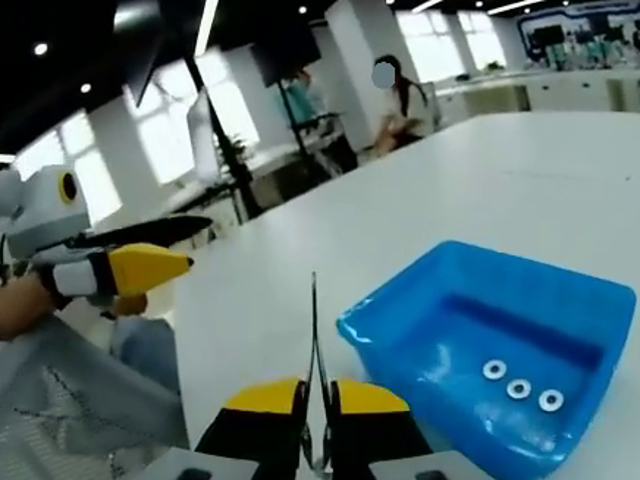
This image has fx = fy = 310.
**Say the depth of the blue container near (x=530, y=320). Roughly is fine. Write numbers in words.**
seven inches

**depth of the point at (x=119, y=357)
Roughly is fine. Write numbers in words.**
twenty-six inches

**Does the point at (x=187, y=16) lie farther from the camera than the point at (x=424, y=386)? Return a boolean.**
true

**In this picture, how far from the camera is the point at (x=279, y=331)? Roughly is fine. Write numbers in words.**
twelve inches

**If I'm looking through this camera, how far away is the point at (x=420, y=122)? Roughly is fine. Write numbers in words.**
eighty-three inches

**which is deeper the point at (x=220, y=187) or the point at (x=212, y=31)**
the point at (x=212, y=31)

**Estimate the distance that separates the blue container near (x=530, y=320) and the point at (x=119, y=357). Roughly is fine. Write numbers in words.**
thirty-four inches

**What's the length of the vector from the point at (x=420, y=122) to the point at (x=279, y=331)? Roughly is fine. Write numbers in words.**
eighty-six inches

